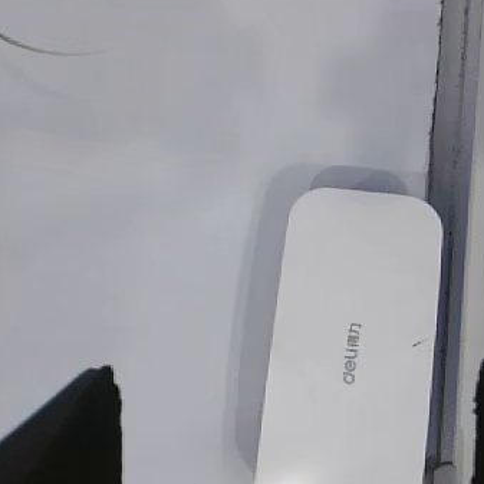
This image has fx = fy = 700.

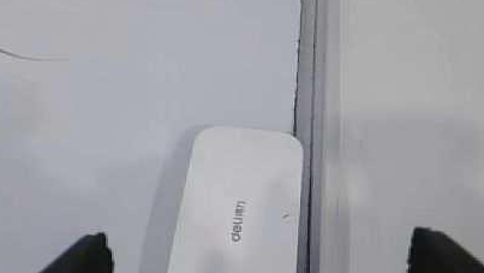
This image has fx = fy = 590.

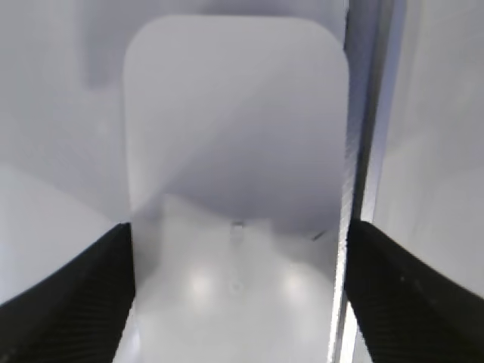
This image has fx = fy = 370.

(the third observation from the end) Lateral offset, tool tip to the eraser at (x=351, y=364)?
Right 0.023 m.
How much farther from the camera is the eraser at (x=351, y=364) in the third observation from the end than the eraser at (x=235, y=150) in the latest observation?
0.151 m.
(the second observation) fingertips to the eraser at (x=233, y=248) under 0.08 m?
No.
